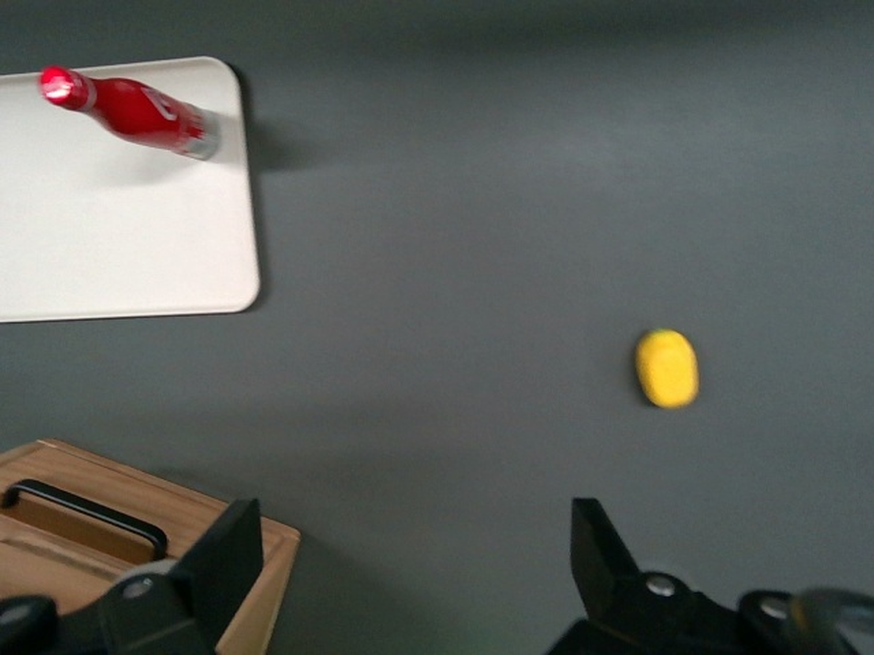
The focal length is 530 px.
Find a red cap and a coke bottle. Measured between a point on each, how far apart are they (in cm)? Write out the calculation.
Red cap: pixel (68, 89), depth ≈ 38.7 cm
Coke bottle: pixel (129, 108), depth ≈ 43.4 cm
Gap across the image ≈ 1.7 cm
Depth gap = 43.4 - 38.7 = 4.7 cm
Straight-line distance = sqrt(gap across the image^2 + depth gap^2) = sqrt(1.7^2 + 4.7^2) = 5.0 cm
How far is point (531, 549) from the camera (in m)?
0.60
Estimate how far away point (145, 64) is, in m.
0.55
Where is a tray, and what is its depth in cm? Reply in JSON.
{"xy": [119, 228], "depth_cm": 58.1}
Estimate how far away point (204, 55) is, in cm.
54.6
